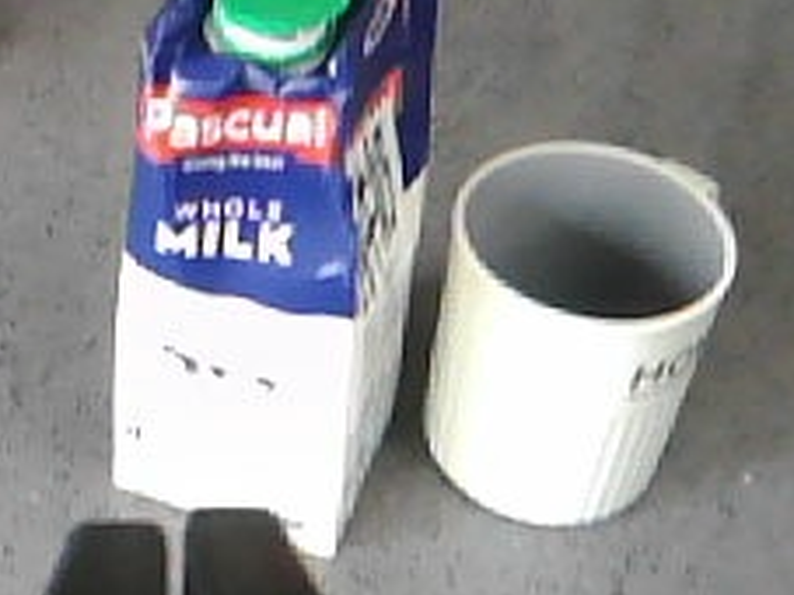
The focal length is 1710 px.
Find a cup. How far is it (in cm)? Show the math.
Position in the image: (589, 267)
Edges: (551, 523), (609, 149)
Size in the image = sqrt((609 - 551)^2 + (523 - 149)^2) = 378 px
Actual size: about 11.8 cm
Depth = focal length * actual size / size in the image = 1710 * 11.8 / 378 = 53.4 cm
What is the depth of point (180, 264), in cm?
46.0
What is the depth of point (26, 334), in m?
0.595
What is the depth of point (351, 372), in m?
0.473
